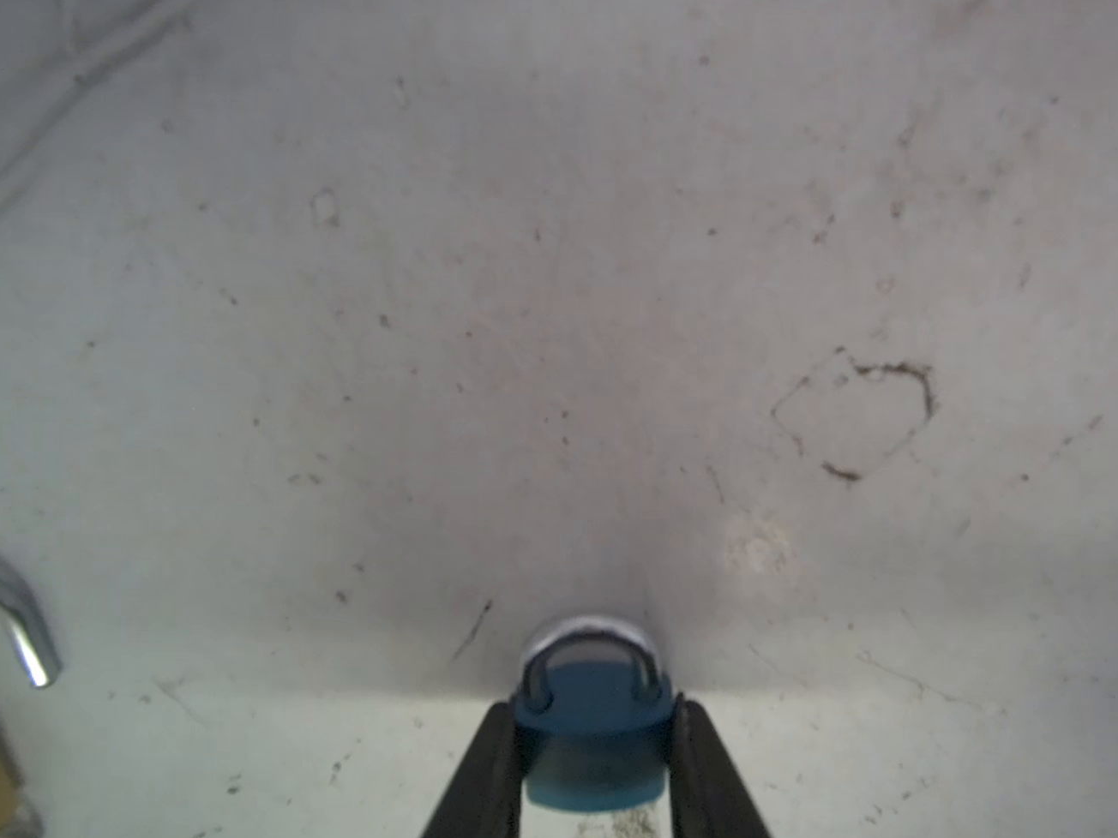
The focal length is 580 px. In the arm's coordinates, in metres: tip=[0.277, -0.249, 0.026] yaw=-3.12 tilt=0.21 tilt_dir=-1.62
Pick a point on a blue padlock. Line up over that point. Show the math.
Blue padlock: pixel (590, 692)
Spot straight below the gripper: (595, 744)
Offset right in the image ≈ -0.001 m
Offset up in the image ≈ 0.010 m
Image right, in the arm's axes = (cos(yaw), sin(yaw)) = (cos(-3.12), sin(-3.12)) = (-1.000, -0.022)
Image up, in the arm's axes = (-sin(yaw), cos(yaw)) = (0.022, -1.000)
Move = offset right × image right + offset up × image up = -0.001 × (-1.000, -0.022) + 0.010 × (0.022, -1.000) = (0.001, -0.010) m
New position = tip + move = (0.277, -0.249) + (0.001, -0.010) = (0.278, -0.259) m
Distance to move = √(0.001² + (-0.010)²) = 0.010 m
Lined up to begin with (within 0.02 m)? 0.010 < 0.02, so yes
